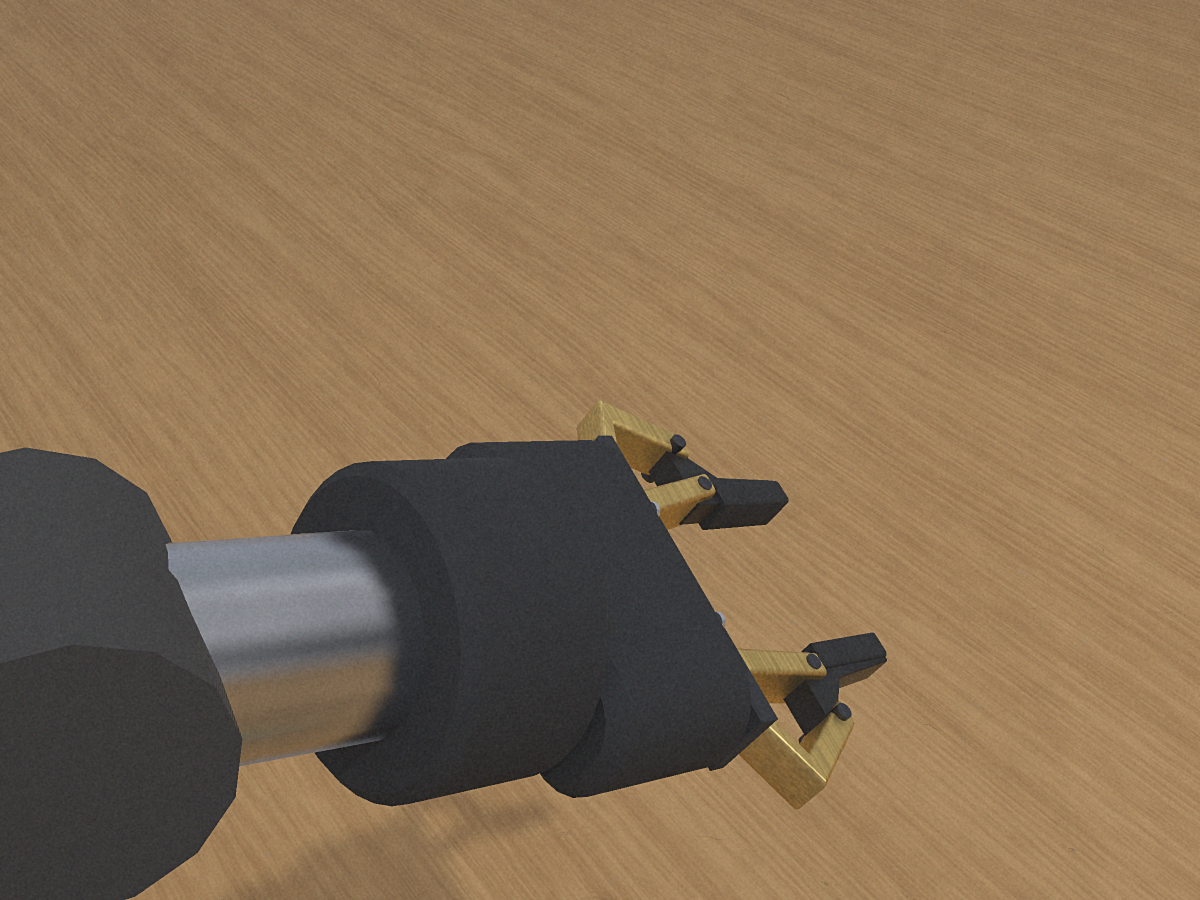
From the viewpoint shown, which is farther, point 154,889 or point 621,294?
point 621,294

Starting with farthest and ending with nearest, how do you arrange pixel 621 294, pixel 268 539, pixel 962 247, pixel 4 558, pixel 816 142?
pixel 816 142 > pixel 962 247 > pixel 621 294 > pixel 268 539 > pixel 4 558

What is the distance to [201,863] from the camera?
2.528 ft

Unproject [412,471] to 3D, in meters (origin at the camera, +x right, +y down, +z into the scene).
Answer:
(-0.039, 0.005, 0.319)

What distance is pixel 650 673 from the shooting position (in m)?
0.338

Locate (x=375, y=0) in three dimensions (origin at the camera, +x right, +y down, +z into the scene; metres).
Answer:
(-0.308, -0.616, 2.083)

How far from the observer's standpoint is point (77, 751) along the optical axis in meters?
0.248

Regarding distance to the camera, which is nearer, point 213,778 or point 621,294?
point 213,778

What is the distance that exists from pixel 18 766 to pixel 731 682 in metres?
0.165

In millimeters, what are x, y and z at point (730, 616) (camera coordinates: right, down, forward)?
(81, 103, 941)

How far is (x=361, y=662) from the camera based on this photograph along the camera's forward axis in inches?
11.72

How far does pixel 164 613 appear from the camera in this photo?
0.856 ft

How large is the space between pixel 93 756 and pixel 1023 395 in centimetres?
101.5

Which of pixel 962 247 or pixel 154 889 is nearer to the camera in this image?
pixel 154 889

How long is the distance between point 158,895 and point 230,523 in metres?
0.323

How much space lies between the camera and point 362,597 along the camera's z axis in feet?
0.985

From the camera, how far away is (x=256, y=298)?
1.311m

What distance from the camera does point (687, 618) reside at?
0.358m

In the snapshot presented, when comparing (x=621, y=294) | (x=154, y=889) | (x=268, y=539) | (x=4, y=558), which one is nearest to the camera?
(x=4, y=558)

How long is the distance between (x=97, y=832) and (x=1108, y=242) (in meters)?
1.310

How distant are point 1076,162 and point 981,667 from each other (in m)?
0.851

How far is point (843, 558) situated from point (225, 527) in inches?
16.21

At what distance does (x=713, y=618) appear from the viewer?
36.3 centimetres
